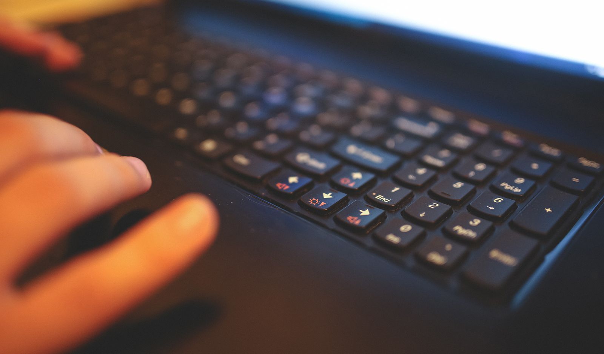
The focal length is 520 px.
Grasp planning: width of the black keyboard key at (x=500, y=260) in cm? Return JSON.
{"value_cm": 1.3}
Work out how far the black keyboard key at (x=500, y=260) is from the camera's viewpoint. (Unit: cm) Return JSON.
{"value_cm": 17.3}
